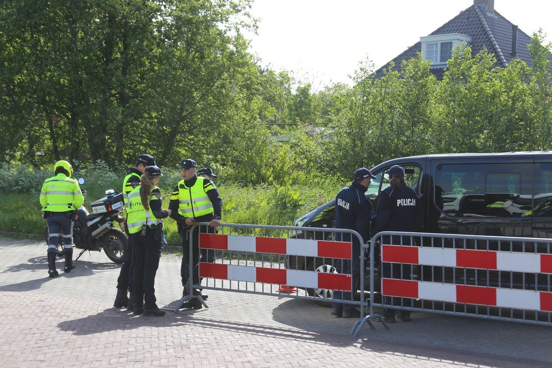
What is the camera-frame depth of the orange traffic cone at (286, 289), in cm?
797.3
